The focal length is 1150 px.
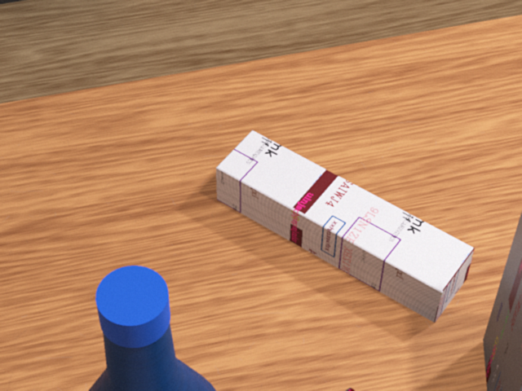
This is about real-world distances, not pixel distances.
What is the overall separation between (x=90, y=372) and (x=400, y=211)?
250 millimetres

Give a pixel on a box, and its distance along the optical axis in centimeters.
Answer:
(344, 225), 82.7 centimeters

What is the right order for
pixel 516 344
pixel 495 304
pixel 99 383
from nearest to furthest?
pixel 99 383 → pixel 516 344 → pixel 495 304

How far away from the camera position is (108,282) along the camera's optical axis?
1.564ft

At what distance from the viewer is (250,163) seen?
0.86 metres

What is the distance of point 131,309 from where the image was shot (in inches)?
18.45

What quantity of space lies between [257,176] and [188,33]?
5.154 feet

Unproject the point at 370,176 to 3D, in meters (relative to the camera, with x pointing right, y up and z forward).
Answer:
(0.087, 0.015, 0.908)

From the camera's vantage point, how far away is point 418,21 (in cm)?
241.6

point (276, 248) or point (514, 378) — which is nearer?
point (514, 378)

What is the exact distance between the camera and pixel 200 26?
7.874 ft

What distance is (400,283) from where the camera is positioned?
81.4 centimetres

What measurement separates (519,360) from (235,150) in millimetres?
289

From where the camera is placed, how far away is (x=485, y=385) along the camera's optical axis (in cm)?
79.0

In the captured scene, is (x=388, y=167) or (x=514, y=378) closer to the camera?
(x=514, y=378)

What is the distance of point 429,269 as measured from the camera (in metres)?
0.80

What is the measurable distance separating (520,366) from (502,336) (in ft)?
0.21

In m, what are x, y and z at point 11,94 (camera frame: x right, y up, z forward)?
(-0.494, 0.201, 2.271)
